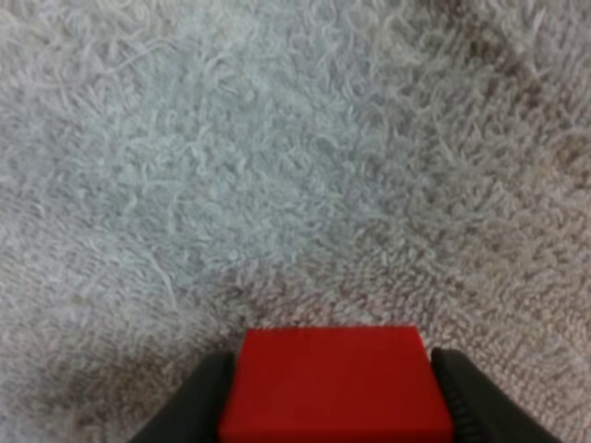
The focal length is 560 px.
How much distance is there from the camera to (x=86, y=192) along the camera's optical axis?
0.403 ft

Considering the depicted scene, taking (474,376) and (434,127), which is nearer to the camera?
(474,376)

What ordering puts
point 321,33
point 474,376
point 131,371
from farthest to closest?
point 131,371
point 321,33
point 474,376

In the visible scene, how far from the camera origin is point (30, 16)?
0.368 ft

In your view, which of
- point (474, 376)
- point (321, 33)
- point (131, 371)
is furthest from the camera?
point (131, 371)

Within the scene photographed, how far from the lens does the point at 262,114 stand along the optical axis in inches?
4.66

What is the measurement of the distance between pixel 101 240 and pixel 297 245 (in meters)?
0.044

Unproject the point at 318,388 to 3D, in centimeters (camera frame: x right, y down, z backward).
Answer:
(0.3, 2.8, -9.9)

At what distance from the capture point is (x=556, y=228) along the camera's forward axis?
128 millimetres

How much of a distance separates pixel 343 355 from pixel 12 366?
3.33 inches

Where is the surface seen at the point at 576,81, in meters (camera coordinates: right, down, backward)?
(0.057, -0.031, -0.117)

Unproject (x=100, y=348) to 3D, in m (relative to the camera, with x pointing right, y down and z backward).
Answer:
(-0.048, 0.028, -0.136)

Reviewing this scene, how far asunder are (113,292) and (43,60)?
0.052 m

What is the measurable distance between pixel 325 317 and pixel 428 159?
0.145ft

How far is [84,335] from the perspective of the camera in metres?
0.135

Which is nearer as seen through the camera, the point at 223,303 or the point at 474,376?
the point at 474,376

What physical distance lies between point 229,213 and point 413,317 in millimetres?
50

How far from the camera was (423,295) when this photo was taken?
133mm

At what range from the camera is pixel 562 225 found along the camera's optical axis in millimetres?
128

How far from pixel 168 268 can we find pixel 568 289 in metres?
0.093

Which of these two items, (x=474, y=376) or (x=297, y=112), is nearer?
(x=474, y=376)

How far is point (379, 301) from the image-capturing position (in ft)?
0.436

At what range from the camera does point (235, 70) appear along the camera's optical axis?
0.115 m
